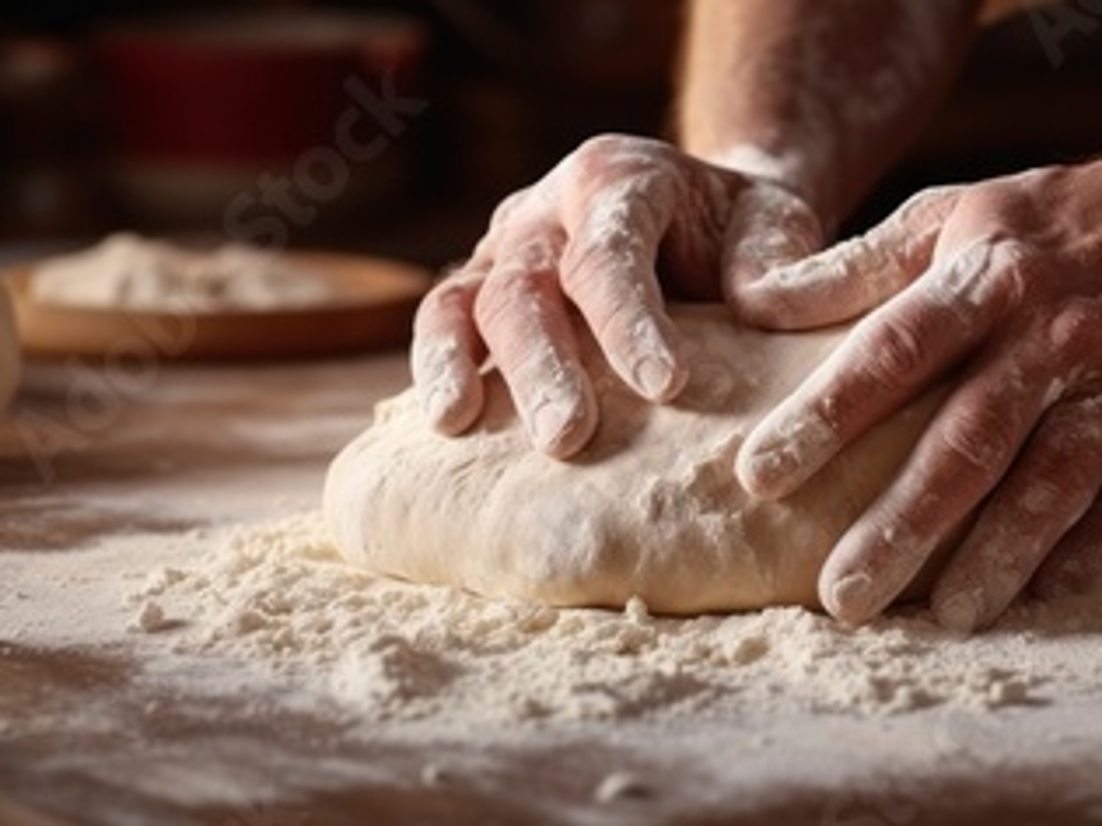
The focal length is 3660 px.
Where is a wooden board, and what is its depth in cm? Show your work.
Position in the image: (236, 330)
Opposite edges: (19, 334), (418, 302)
Size in pixels = sqrt((418 - 19)**2 + (334 - 302)**2) = 400 px
Physical size ~ 21.8 cm
Depth = focal length * physical size / size in pixels = 3660 * 21.8 / 400 = 199.5 cm
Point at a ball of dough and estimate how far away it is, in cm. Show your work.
Position in the image: (617, 488)
Opposite edges: (330, 523), (911, 446)
Size in pixels = sqrt((911 - 330)**2 + (523 - 446)**2) = 586 px
Physical size ~ 23.2 cm
Depth = focal length * physical size / size in pixels = 3660 * 23.2 / 586 = 144.9 cm
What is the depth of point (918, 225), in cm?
149.7
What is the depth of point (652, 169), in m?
1.551
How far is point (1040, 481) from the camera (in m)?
1.439
